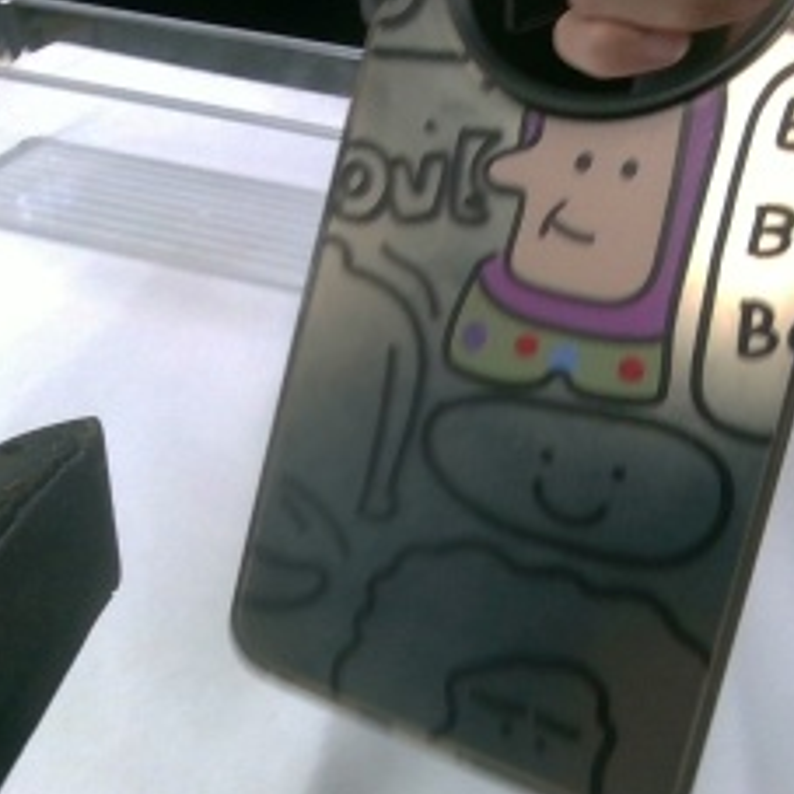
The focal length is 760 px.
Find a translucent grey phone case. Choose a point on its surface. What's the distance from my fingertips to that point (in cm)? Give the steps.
Where the fingertips would meet: pixel (457, 449), depth ≈ 11.4 cm
Translucent grey phone case: pixel (536, 400), depth ≈ 10.1 cm
Ahead = object depth - fingertip depth = 10.1 - 11.4 = -1.3 cm
Right of the fingertips ≈ 1.0 cm
Down from the fingertips ≈ -0.7 cm
Total distance = √(ahead² + right² + down²) = √((-1.3)² + 1.0² + (-0.7)²) = 1.8 cm
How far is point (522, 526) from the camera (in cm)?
10.2
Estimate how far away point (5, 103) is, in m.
0.309
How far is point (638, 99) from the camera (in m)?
0.097
